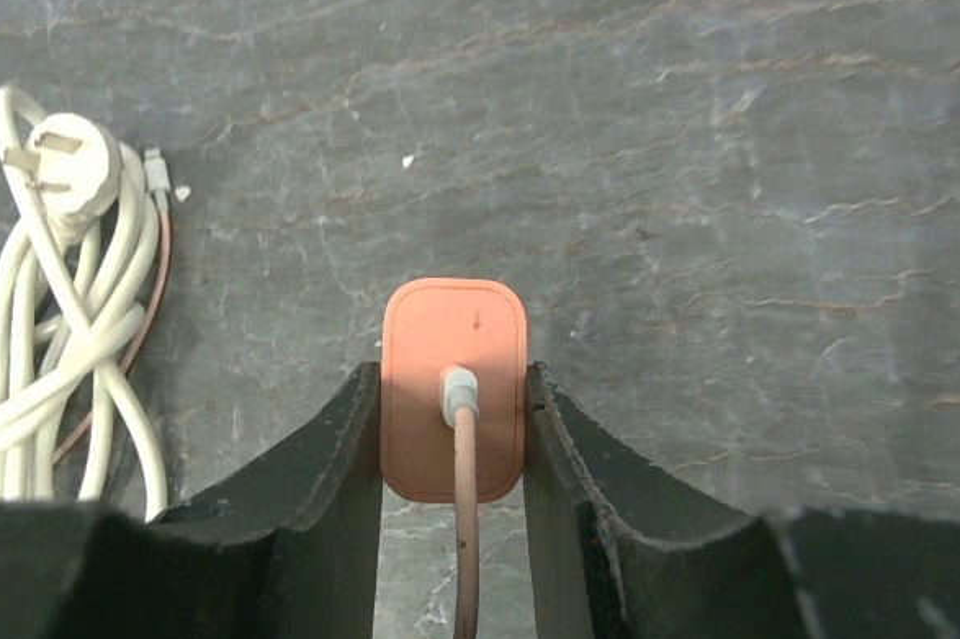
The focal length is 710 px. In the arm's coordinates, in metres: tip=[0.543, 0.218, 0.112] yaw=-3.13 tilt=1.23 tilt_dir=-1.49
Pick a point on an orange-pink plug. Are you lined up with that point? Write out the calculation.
Orange-pink plug: pixel (434, 330)
Where the gripper would land if lowered vertically: (455, 375)
Offset right in the image ≈ 0.000 m
Offset up in the image ≈ 0.005 m
Image right, in the arm's axes = (cos(yaw), sin(yaw)) = (cos(-3.13), sin(-3.13)) = (-1.000, -0.012)
Image up, in the arm's axes = (-sin(yaw), cos(yaw)) = (0.012, -1.000)
Move = offset right × image right + offset up × image up = 0.000 × (-1.000, -0.012) + 0.005 × (0.012, -1.000) = (0.000, -0.005) m
New position = tip + move = (0.543, 0.218) + (0.000, -0.005) = (0.543, 0.213) m
Length of the move = √(0.000² + (-0.005)²) = 0.005 m
Lined up (within 0.02 m)? 0.005 < 0.02, so yes
